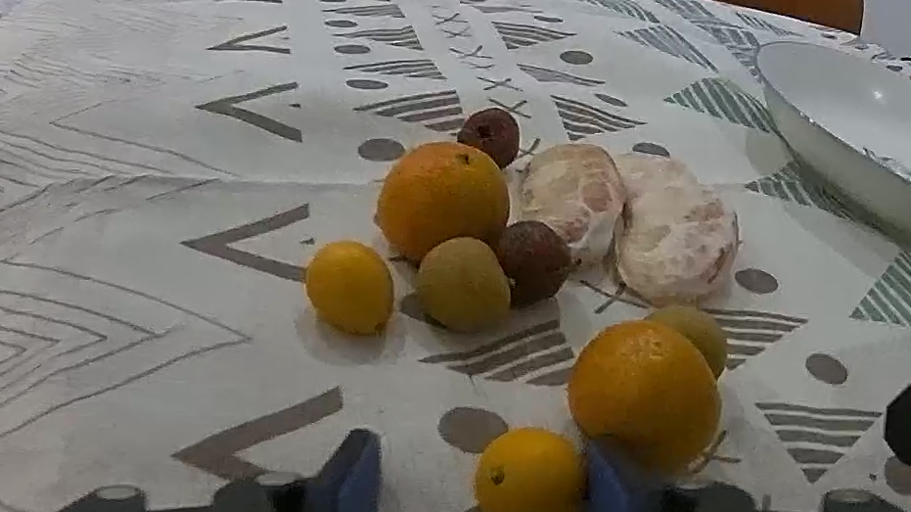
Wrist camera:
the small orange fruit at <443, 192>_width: 4.1 centimetres
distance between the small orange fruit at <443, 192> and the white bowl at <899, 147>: 33.2 centimetres
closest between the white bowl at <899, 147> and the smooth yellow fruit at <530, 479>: the smooth yellow fruit
